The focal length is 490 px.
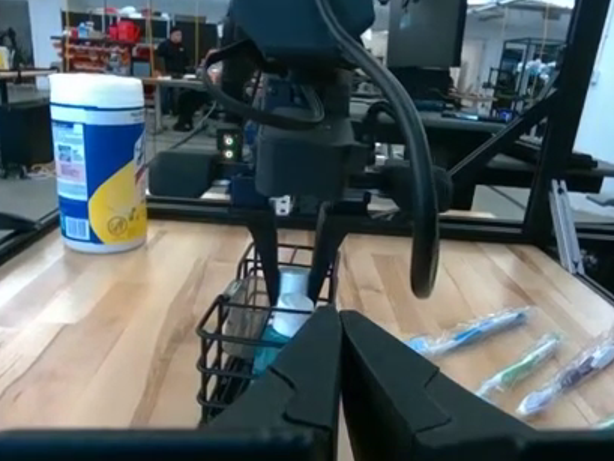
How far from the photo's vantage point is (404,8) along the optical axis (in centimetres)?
134.9

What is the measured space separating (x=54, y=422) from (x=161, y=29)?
4.732 metres

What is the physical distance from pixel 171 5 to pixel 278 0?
190.19 inches

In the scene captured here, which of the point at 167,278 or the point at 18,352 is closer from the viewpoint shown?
the point at 18,352

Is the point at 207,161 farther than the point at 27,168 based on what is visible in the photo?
No

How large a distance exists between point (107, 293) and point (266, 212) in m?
0.289

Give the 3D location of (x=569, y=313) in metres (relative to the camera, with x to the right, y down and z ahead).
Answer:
(0.306, 0.097, 0.571)

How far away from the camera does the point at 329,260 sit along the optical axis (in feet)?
1.091

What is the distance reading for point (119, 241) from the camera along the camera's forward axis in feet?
2.041

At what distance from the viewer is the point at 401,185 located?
31.1 centimetres

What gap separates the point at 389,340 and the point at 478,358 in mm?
415

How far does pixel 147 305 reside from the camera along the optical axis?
504 millimetres

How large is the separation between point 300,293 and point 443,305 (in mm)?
274

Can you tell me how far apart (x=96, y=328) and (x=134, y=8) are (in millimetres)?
4713

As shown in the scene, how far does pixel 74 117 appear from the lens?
0.562 meters

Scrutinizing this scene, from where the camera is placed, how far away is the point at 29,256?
0.591 meters

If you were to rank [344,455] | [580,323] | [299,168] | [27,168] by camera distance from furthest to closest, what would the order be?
[27,168] → [580,323] → [344,455] → [299,168]

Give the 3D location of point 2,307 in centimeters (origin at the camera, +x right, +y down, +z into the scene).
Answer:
(-30.6, 7.7, 47.4)

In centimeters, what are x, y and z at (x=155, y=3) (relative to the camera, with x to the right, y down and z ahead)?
(-138.8, -206.8, 444.0)

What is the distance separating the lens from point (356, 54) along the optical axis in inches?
8.67

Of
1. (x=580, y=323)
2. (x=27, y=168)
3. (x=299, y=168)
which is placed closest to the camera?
(x=299, y=168)

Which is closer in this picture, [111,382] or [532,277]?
[111,382]

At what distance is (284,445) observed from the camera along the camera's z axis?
0.034 m
